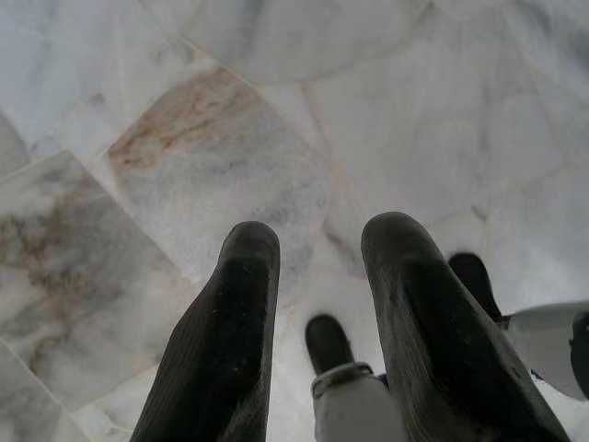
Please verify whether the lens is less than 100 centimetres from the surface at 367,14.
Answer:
Yes
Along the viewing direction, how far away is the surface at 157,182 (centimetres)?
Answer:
Around 65.0 centimetres
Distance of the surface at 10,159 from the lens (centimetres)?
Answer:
Around 65.6 centimetres
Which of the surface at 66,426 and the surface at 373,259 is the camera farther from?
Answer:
The surface at 66,426
